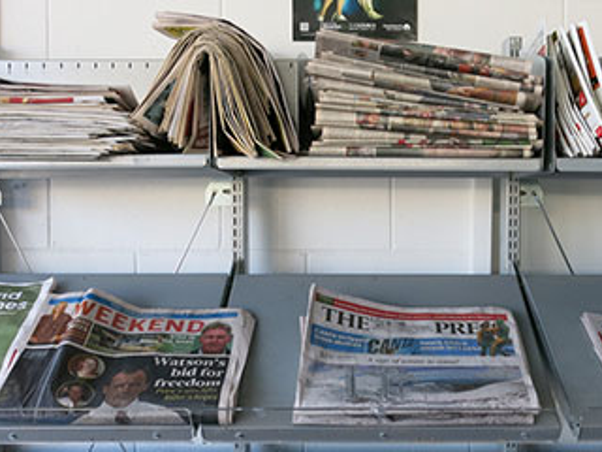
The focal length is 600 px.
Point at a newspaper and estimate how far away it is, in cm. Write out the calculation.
Pixel: (128, 364)
Edge pixels: (10, 373), (247, 355)
Apparent span = √((247 - 10)² + (373 - 355)²) = 238 px
Physical span ≈ 37.4 cm
Distance = focal length · physical span / apparent span = 600 · 37.4 / 238 = 94.3 cm
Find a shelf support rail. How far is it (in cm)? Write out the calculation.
Pixel: (239, 225)
Edge pixels: (237, 176), (241, 274)
Apparent span = √((241 - 237)² + (274 - 176)²) = 98 px
Physical span ≈ 20.0 cm
Distance = focal length · physical span / apparent span = 600 · 20.0 / 98 = 122.4 cm
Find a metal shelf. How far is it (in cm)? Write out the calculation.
Pixel: (397, 290)
Edge pixels: (251, 355), (537, 355)
Apparent span = 537 - 251 = 286 px
Physical span ≈ 50.6 cm
Distance = focal length · physical span / apparent span = 600 · 50.6 / 286 = 106.2 cm
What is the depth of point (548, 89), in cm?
98.9
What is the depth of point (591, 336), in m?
1.039
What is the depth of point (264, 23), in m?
1.274
